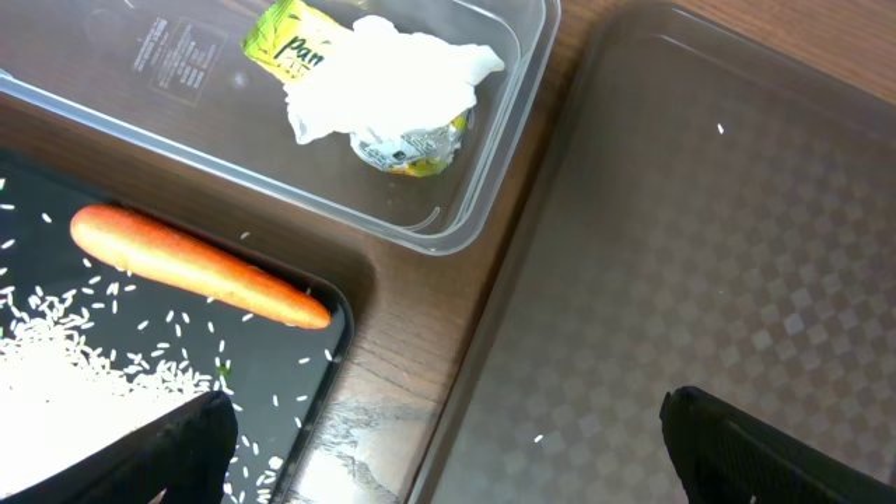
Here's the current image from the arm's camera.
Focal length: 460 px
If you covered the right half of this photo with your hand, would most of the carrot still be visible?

yes

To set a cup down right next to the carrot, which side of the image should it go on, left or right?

left

